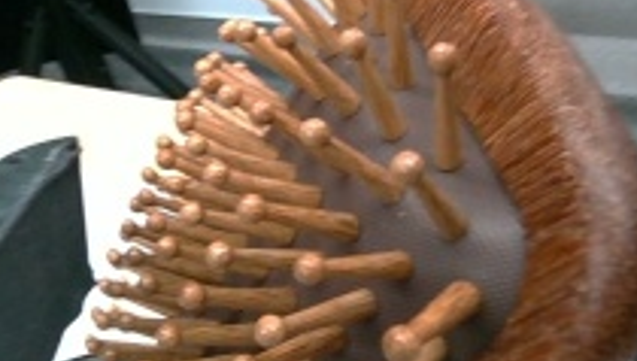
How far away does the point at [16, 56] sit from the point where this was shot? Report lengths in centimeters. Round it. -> ~146 cm
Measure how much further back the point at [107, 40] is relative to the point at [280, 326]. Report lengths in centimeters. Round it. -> ~134 cm
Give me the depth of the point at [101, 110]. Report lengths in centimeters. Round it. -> ~49 cm
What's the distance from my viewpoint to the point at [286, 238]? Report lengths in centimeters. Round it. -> ~7 cm
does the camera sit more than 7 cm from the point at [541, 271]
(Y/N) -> N
